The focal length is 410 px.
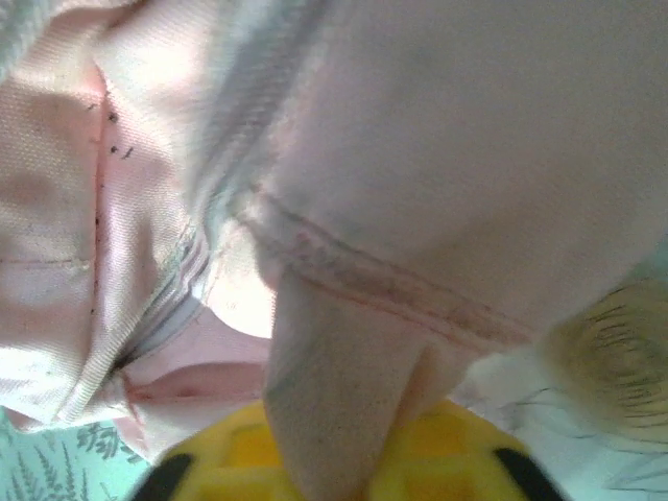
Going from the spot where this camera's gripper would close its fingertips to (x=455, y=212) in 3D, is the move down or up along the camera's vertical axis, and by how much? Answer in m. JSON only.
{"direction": "up", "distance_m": 0.044}

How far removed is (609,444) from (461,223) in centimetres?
6.3

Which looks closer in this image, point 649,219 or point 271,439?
point 271,439

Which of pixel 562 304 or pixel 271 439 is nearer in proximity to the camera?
pixel 271 439

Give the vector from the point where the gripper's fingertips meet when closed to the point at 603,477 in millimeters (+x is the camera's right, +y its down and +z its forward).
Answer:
(62, 18, 2)

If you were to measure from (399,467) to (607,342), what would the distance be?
6.6 centimetres

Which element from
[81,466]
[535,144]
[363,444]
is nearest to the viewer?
[363,444]

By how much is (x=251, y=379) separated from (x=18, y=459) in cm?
26.5

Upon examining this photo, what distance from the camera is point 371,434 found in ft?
0.226

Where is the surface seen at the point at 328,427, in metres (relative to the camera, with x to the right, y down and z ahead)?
(-0.001, 0.029, 0.066)

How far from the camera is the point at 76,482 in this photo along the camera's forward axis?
238 millimetres

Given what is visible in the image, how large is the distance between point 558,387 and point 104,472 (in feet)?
0.774

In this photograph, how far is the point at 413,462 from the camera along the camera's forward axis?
0.060 metres

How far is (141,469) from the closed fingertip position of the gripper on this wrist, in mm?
163

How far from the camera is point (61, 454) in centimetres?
25.0

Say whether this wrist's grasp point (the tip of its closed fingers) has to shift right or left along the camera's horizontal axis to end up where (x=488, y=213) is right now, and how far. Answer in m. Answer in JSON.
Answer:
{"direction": "right", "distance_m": 0.033}

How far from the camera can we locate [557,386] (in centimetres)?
10.1

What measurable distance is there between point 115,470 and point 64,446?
0.058 m

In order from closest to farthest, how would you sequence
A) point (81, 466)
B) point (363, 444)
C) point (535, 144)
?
point (363, 444) → point (535, 144) → point (81, 466)

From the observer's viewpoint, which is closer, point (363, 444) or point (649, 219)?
point (363, 444)

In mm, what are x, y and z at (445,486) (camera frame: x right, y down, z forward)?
(16, 35, 60)

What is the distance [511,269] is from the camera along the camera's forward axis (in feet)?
0.304

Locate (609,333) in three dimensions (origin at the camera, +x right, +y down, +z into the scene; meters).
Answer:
(0.065, 0.020, 0.096)

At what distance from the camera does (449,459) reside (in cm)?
6.1

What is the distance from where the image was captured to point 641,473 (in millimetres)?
92

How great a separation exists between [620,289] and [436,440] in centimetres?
6.1

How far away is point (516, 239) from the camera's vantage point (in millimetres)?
92
